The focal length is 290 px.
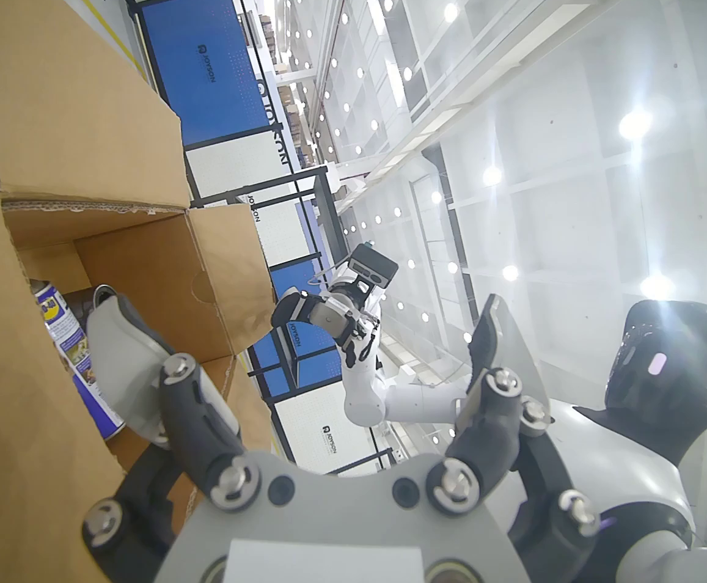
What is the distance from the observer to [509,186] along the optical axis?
487.8 cm

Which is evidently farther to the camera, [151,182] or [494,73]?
[494,73]

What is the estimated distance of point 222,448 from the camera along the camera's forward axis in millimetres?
67

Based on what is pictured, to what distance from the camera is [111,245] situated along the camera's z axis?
362 mm

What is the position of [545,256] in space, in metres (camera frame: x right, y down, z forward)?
(3.118, -0.569, 4.722)

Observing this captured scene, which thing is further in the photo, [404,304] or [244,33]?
[404,304]

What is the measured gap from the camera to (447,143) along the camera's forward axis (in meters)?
5.728

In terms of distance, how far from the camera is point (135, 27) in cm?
247.8

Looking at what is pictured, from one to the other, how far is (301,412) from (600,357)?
14.773 feet

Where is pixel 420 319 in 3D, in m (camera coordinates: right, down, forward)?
(1.758, 0.742, 7.735)

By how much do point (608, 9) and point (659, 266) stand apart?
3209 millimetres

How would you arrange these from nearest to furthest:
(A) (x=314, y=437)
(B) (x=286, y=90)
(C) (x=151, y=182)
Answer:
(C) (x=151, y=182)
(A) (x=314, y=437)
(B) (x=286, y=90)

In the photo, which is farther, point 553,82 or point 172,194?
point 553,82

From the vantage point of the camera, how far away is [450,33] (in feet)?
14.813

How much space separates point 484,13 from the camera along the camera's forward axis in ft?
12.890

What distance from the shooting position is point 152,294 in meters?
0.388

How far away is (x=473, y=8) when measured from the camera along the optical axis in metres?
4.011

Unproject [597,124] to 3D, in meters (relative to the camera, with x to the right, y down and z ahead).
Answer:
(3.218, -2.191, 3.659)

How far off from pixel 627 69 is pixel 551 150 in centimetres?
122.8

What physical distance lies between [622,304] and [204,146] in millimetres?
5623

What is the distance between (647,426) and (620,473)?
0.427ft

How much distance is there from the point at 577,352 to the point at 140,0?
715.7 centimetres

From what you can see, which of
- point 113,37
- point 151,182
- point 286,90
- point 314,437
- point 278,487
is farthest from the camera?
point 286,90
